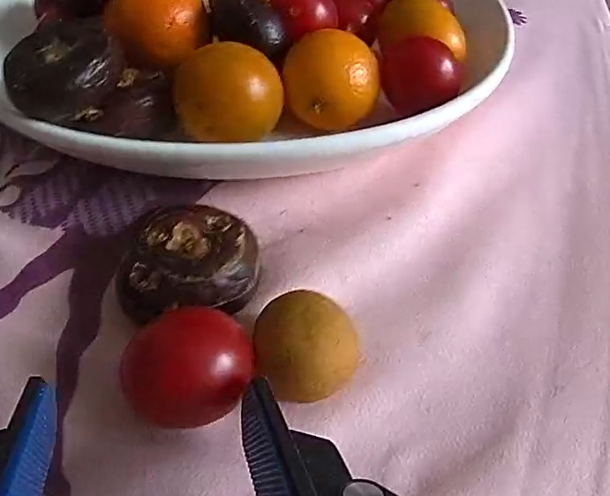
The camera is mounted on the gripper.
Compared with the spot at pixel (553,409), is the spot at pixel (604,274) closer to the camera?
A. No
B. Yes
=> A
I want to know how far the spot at pixel (90,118) is from the camera.
A. 0.267 meters
B. 0.169 meters
=> B
How far from the camera would you say the spot at pixel (162,467) is?
A. 0.250 meters
B. 0.127 meters
=> B
Estimate the distance that separates the spot at pixel (579,253) and the spot at pixel (90,118).
A. 0.368 meters
B. 0.762 meters
C. 0.178 meters
D. 1.577 meters
=> C
